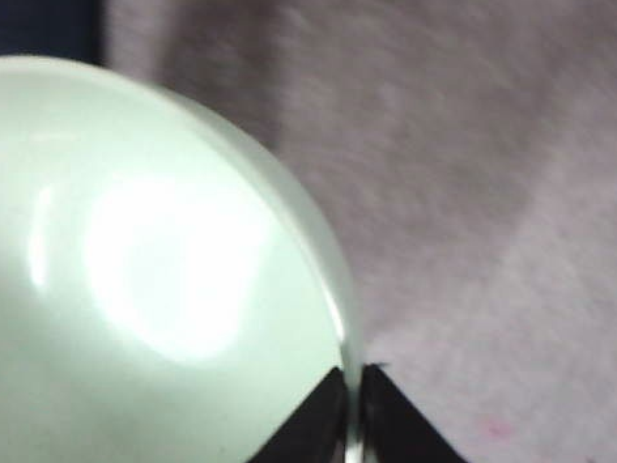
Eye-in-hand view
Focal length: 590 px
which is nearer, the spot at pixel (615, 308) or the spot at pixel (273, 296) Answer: Looks like the spot at pixel (273, 296).
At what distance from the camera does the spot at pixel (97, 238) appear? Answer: Its depth is about 18.3 cm.
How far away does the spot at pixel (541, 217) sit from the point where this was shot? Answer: About 20.1 cm from the camera.
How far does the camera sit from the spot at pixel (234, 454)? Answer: Depth: 17.5 cm.
